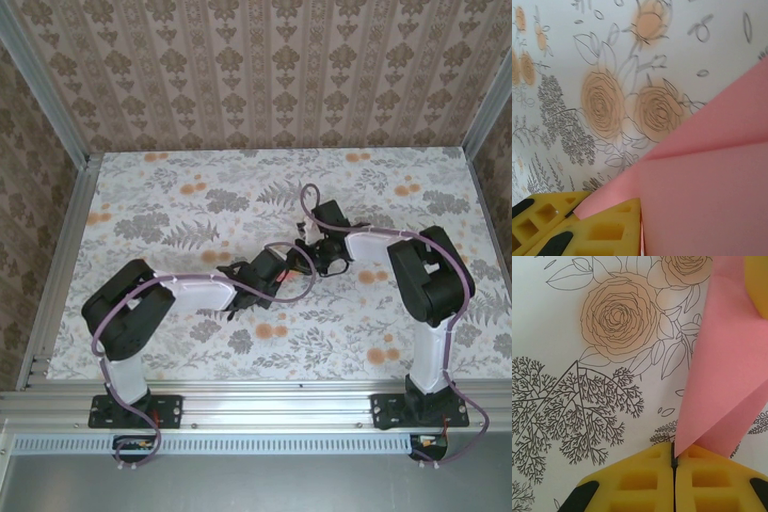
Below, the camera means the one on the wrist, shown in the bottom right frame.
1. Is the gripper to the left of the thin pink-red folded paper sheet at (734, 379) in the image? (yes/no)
Yes
